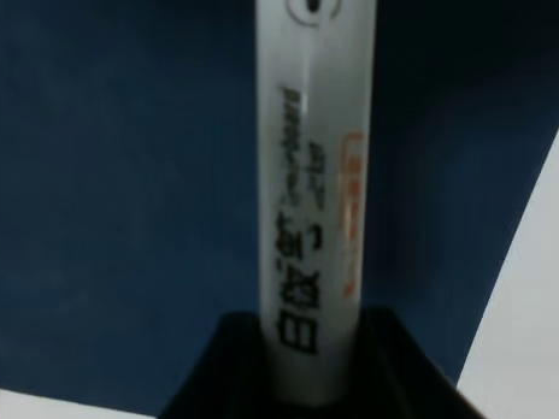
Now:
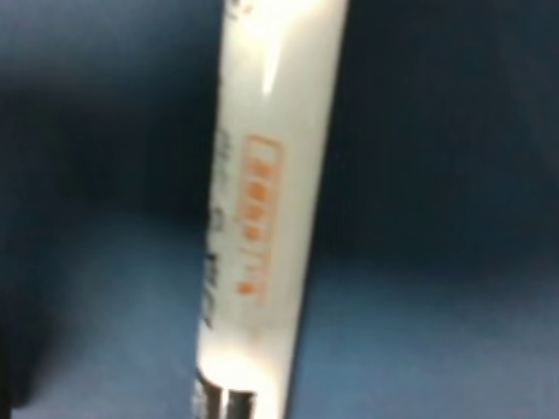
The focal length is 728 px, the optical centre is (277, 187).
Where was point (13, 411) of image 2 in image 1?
on the gripper
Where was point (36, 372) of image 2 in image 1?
on the gripper
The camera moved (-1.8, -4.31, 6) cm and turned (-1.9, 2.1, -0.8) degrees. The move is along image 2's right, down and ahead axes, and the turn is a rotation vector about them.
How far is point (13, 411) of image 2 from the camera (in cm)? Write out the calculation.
Match in image 1: it moves with the camera, so can't triangulate
Estimated depth: about 9.2 cm
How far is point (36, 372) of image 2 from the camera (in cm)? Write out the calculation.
Match in image 1: it moves with the camera, so can't triangulate
Estimated depth: about 10.1 cm
